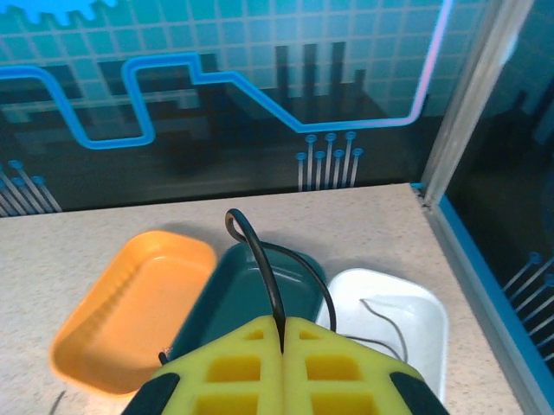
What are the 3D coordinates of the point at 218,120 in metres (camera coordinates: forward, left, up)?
(0.579, 0.102, 0.155)

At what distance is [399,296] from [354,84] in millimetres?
345

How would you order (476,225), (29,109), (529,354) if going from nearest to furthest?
(529,354), (29,109), (476,225)

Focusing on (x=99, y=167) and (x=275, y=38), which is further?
(x=99, y=167)

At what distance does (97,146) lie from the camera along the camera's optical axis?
59.3 cm

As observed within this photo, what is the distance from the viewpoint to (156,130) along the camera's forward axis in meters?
0.582

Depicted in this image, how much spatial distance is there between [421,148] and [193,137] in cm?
43.4

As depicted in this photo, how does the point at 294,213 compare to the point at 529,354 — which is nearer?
the point at 529,354

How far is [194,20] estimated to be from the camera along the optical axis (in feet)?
1.526

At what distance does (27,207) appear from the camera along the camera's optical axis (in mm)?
676

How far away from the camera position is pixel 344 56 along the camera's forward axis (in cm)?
51.9

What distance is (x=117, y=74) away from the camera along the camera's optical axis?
1.664 ft

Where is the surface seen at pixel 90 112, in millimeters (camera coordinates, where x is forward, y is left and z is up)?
(547, 306, 160)

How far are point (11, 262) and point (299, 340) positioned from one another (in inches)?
28.64

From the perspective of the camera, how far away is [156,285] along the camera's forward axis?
0.564 m

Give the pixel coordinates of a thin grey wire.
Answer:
[401, 336]

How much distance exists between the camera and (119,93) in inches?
20.84

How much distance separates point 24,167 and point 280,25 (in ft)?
1.687
